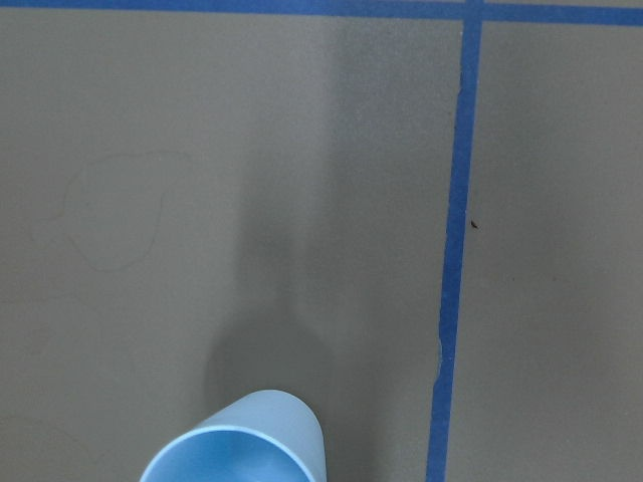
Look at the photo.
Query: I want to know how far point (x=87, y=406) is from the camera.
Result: 27.1 centimeters
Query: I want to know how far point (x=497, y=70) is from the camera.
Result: 25.4 centimeters
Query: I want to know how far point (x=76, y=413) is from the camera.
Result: 27.1 centimeters
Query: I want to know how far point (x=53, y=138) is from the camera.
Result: 27.7 centimeters
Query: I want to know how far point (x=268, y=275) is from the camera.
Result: 26.3 centimeters
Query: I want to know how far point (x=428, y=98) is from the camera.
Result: 25.7 centimeters
